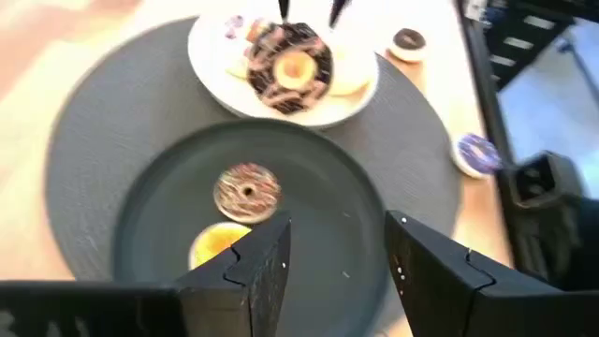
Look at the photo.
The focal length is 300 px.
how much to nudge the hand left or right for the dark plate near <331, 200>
right 1.4 cm
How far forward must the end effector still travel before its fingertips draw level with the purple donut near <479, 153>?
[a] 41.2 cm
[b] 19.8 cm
[b]
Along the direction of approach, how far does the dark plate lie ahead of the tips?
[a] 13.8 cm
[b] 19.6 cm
[a]
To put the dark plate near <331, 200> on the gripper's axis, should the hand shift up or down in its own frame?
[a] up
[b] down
[b]
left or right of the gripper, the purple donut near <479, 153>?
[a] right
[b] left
[a]
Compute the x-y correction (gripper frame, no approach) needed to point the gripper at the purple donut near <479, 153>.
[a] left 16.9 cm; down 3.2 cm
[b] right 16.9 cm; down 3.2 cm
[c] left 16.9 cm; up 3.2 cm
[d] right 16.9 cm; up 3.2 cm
[b]
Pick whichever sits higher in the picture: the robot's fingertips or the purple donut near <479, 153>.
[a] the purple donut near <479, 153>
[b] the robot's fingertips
[a]
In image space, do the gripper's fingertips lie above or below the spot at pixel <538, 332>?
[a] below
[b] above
[b]
